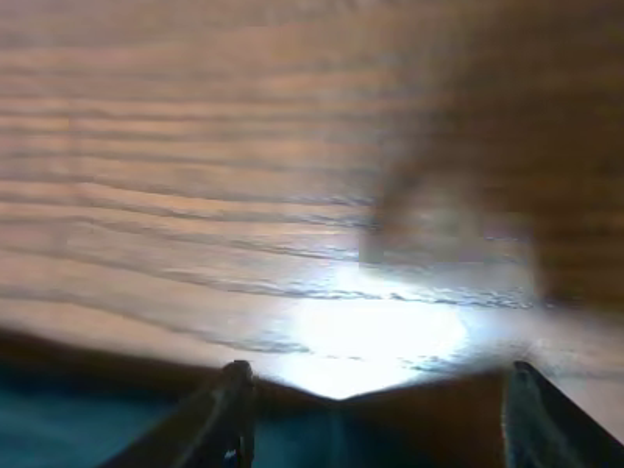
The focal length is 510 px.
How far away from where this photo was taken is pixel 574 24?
9.2cm

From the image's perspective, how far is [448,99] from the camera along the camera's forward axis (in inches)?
4.17

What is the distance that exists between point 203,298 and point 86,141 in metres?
0.055

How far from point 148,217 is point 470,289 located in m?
0.090

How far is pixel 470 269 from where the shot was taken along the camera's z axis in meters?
0.113

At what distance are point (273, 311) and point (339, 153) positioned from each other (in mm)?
46

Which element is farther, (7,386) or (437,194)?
(7,386)

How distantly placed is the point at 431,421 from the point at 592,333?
4.6 cm

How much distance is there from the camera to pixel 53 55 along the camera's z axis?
0.149 m

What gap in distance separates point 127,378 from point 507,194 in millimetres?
128

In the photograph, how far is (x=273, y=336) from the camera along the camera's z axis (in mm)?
140

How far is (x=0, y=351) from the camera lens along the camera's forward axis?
188 millimetres

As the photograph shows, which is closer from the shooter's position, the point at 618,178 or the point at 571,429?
the point at 571,429

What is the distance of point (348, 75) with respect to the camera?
0.375 feet

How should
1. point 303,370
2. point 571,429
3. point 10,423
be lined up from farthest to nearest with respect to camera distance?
point 10,423 → point 303,370 → point 571,429

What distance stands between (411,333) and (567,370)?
0.120 ft

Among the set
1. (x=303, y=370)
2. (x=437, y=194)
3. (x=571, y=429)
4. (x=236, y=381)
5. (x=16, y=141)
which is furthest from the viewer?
(x=16, y=141)

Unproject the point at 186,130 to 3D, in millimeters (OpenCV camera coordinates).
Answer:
(-32, -27, 136)

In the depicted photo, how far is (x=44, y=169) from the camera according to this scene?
160mm

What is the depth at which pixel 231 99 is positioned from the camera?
128 mm

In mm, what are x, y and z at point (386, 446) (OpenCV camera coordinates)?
(20, 56, 133)

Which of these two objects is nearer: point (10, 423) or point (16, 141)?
point (16, 141)

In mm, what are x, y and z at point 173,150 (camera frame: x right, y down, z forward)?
(-36, -22, 139)
